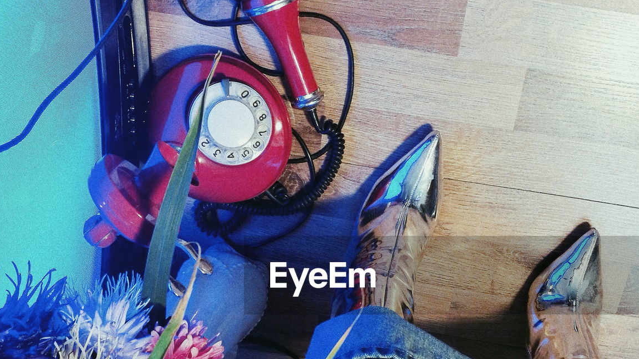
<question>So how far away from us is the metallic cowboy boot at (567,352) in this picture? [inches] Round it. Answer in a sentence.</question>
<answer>The estimated depth of the metallic cowboy boot at (567,352) from the camera is 34 in.</answer>
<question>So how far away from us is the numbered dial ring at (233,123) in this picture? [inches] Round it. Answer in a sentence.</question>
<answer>The estimated depth of the numbered dial ring at (233,123) from the camera is 31 in.</answer>
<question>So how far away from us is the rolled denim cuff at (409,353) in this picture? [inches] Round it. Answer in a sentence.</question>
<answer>The estimated depth of the rolled denim cuff at (409,353) from the camera is 27 in.</answer>
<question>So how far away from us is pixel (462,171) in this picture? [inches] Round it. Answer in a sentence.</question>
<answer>The estimated depth of pixel (462,171) from the camera is 35 in.</answer>
